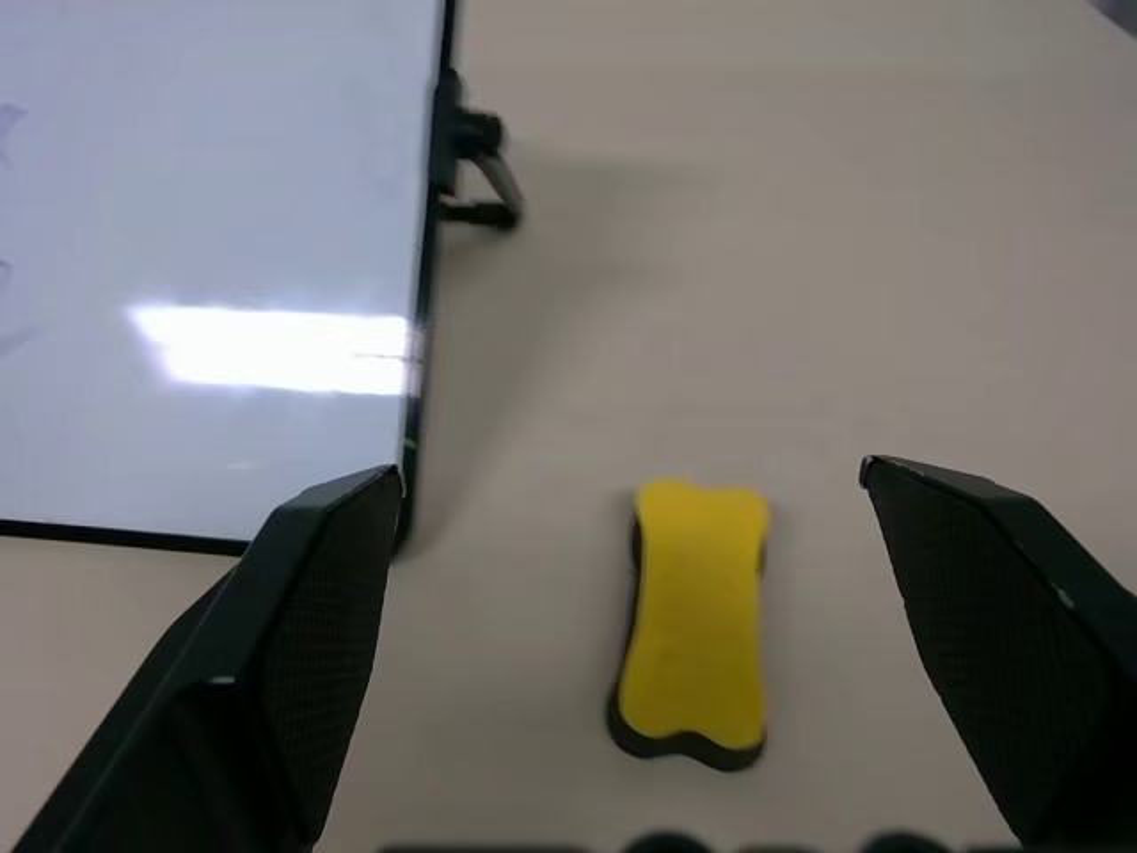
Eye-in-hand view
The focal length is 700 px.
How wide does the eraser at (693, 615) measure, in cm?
3.3 cm
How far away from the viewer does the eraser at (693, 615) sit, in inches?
7.1 in
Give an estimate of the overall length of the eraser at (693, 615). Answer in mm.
72 mm
